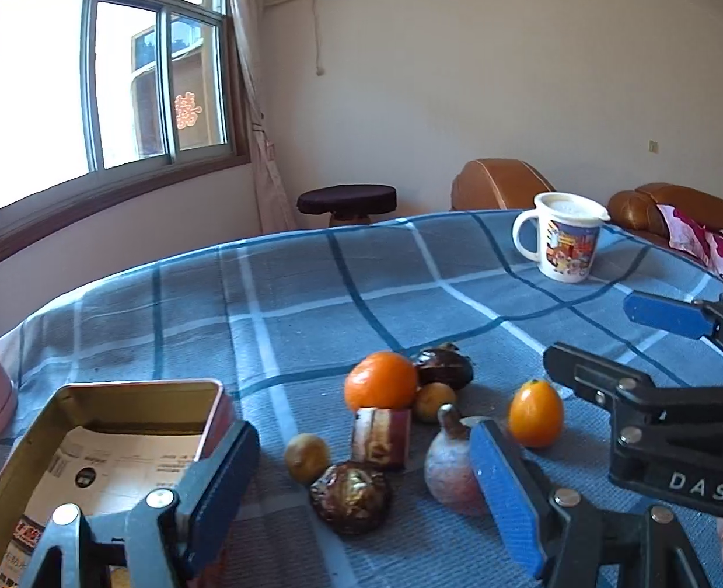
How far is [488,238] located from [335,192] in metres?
1.788

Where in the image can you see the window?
[185, 112]

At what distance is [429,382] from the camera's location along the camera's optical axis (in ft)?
0.726

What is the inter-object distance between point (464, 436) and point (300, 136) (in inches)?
100.50

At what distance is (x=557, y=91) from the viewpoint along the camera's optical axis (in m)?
1.910

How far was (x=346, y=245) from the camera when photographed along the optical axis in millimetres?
413

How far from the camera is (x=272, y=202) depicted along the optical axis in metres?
2.302

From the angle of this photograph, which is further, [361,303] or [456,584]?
[361,303]

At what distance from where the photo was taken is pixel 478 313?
1.102ft

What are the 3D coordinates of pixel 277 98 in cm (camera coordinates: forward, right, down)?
(224.8, -59.4, -142.1)

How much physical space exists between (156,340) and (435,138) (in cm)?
232.9

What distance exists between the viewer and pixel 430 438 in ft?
0.661

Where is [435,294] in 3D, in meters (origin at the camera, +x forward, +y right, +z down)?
(0.385, 0.080, -0.001)

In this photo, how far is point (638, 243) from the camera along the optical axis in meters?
0.392

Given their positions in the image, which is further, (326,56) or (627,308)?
(326,56)

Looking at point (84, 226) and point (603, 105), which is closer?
point (84, 226)

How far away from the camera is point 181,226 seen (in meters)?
1.570

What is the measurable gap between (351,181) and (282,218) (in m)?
0.550
